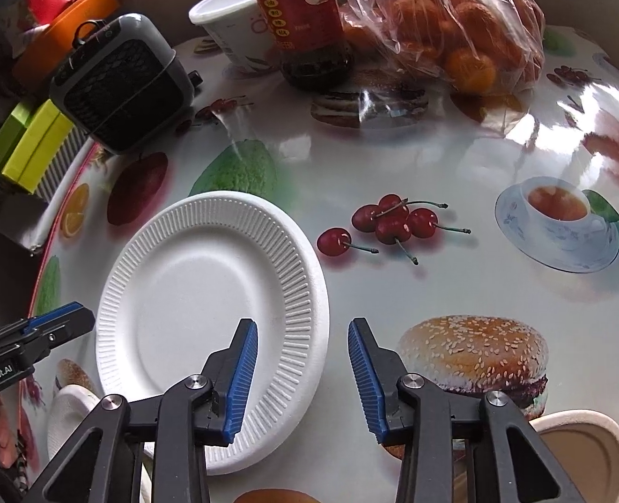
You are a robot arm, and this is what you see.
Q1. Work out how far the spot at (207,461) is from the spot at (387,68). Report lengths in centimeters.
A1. Roughly 31.0 centimeters.

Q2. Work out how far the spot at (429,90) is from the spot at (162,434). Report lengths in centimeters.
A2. Roughly 25.7 centimeters.

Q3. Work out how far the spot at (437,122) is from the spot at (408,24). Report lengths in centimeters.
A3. Roughly 8.6 centimeters.

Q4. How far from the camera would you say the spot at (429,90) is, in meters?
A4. Roughly 0.191 meters.

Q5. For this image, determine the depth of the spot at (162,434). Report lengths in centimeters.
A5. Roughly 5.2 centimeters.

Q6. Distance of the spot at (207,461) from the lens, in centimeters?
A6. Roughly 11.3 centimeters.

